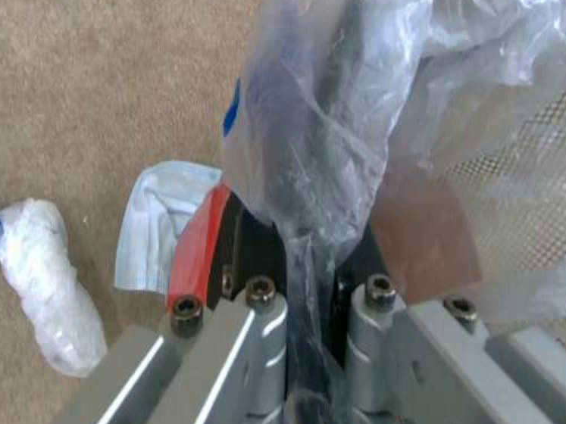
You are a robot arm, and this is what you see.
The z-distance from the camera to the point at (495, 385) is 0.07 metres.
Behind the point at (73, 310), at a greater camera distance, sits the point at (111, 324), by 0.05 metres.
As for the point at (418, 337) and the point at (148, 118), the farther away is the point at (148, 118).
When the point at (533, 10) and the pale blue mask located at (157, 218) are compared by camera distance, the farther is the pale blue mask located at (157, 218).
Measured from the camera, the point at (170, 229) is 0.38 metres away.
